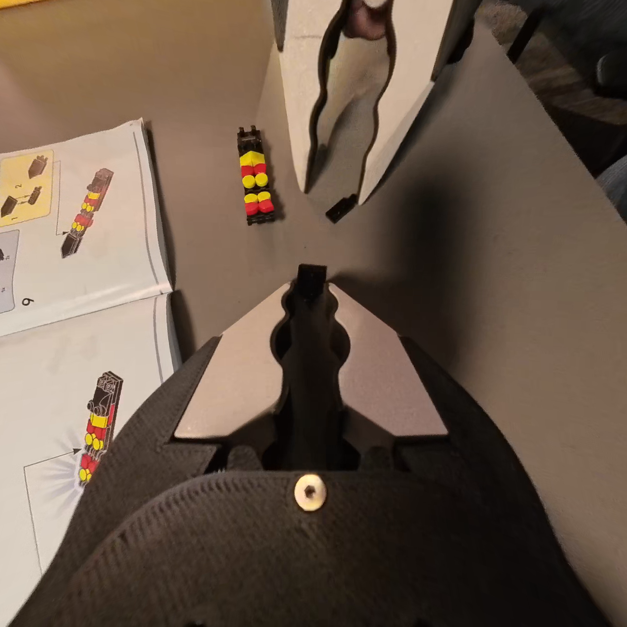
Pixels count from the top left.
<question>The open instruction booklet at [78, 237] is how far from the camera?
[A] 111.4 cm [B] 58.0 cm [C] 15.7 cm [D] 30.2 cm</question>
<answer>[C]</answer>
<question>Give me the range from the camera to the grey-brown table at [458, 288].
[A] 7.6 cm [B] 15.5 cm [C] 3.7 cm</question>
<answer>[B]</answer>
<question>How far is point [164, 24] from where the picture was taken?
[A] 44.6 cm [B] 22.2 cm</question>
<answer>[B]</answer>
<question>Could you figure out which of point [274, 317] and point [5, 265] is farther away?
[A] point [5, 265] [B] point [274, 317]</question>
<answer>[A]</answer>
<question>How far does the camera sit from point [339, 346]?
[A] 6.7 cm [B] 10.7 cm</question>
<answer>[B]</answer>
